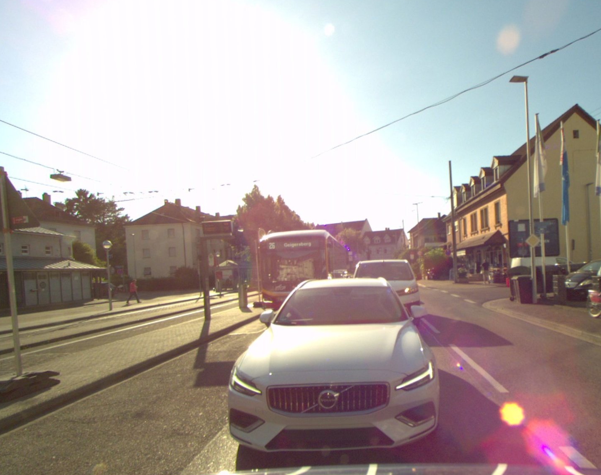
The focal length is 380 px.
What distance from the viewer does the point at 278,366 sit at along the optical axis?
328 centimetres

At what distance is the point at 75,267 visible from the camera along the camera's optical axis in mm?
33621

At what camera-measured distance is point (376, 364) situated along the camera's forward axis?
3103 mm

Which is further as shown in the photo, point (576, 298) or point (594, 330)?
point (576, 298)

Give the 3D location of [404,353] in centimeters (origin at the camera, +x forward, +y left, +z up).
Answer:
(345, -101, -111)

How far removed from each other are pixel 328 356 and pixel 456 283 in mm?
28895

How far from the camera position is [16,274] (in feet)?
94.9

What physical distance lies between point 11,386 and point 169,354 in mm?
2397

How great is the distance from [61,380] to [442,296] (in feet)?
55.8

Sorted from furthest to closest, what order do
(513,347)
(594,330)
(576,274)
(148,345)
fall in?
(576,274) > (148,345) > (594,330) > (513,347)

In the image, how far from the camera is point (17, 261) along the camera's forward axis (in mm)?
30693

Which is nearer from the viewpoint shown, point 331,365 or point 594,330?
point 331,365

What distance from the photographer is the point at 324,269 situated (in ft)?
51.5

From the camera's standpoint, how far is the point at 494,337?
816 centimetres

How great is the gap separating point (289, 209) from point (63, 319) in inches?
2017

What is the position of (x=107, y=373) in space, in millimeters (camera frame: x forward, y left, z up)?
(7096, 3171, -2353)

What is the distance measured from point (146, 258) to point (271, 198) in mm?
21815

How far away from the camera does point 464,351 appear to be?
6930 millimetres

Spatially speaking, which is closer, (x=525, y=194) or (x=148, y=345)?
(x=148, y=345)

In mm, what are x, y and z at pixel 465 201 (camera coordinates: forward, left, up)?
(38818, -17843, 3881)

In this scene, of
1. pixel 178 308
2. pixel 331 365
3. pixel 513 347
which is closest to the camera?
pixel 331 365

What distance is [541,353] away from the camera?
20.9 ft

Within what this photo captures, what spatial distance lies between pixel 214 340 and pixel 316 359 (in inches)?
287
